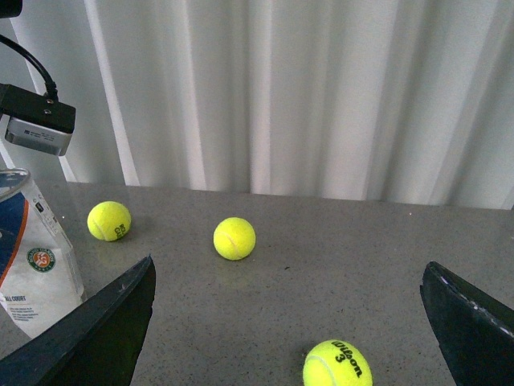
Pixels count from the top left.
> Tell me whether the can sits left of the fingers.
yep
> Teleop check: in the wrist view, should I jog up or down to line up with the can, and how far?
down by 17.1 centimeters
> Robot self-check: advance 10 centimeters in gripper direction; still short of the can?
yep
